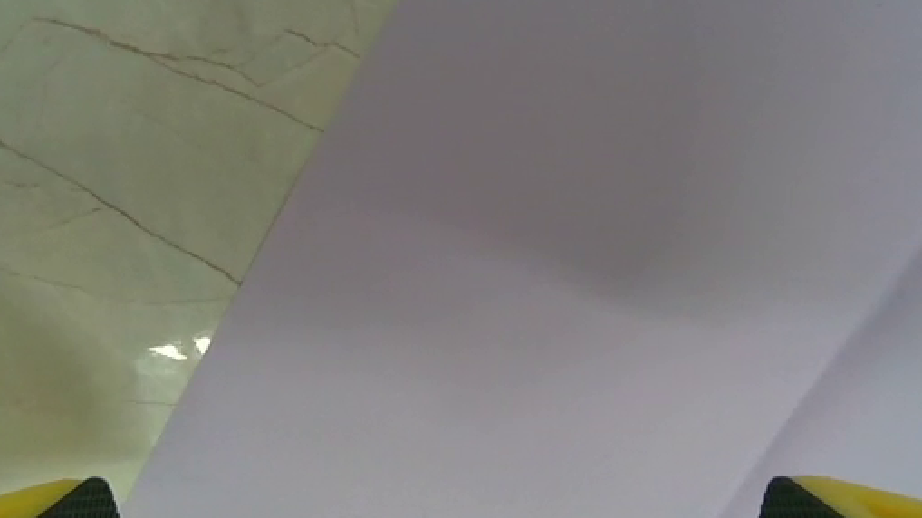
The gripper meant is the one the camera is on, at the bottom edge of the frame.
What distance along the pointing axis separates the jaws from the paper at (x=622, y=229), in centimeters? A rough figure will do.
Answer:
approx. 3cm
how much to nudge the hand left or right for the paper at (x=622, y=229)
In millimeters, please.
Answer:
right 28mm
